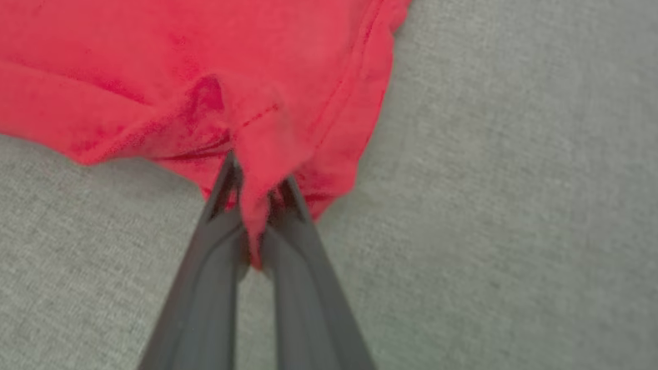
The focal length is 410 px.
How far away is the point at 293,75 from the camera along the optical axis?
0.531 feet

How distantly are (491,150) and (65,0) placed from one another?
0.20m

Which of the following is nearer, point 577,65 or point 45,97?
point 45,97

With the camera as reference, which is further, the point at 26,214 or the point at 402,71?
the point at 402,71

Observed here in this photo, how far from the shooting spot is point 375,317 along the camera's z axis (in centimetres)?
14.7

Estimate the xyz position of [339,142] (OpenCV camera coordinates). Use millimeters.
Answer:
(4, -17, 158)

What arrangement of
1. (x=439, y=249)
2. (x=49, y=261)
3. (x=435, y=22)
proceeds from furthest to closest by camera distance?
(x=435, y=22), (x=439, y=249), (x=49, y=261)

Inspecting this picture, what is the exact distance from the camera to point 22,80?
0.441ft

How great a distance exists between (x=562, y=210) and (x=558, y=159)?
22mm

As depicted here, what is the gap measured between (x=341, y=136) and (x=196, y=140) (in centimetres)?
5.5

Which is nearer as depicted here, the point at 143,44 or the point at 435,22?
the point at 143,44

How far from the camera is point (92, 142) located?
13.6 centimetres

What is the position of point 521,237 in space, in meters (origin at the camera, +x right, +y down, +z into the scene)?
(0.069, 0.018, 0.167)

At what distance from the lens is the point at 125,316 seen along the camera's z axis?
0.430 feet

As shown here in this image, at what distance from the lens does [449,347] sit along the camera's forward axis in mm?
150

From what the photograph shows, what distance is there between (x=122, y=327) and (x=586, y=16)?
0.833ft

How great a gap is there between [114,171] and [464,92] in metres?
0.15

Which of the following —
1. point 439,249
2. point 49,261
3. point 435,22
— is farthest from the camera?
point 435,22

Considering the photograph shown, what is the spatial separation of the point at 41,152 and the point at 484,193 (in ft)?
0.56

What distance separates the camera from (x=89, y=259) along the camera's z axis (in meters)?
0.13

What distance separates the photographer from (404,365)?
0.14 m

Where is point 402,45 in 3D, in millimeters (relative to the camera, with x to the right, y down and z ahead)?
(33, -63, 186)

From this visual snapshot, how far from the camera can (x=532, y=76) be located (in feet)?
0.64
